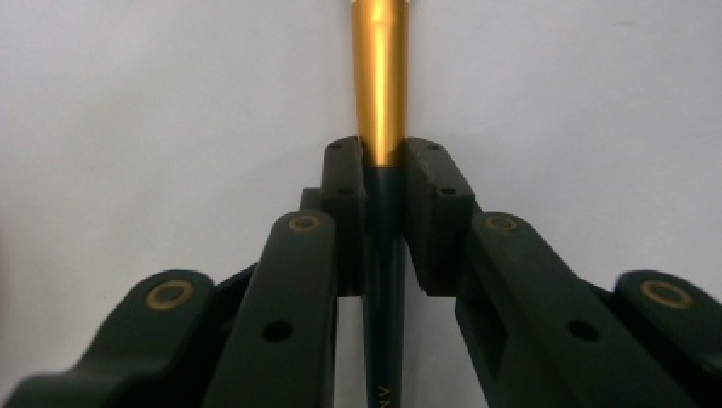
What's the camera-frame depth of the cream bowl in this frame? I can't tell, because I don't see any cream bowl.
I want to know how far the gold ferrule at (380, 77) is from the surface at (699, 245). Approximately 11.2 cm.
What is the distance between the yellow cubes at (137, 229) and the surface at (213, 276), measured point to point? I don't see the yellow cubes anywhere in the frame.
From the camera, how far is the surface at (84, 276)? Approximately 11.5 cm.
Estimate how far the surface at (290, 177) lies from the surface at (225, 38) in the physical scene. Approximately 4.8 cm.
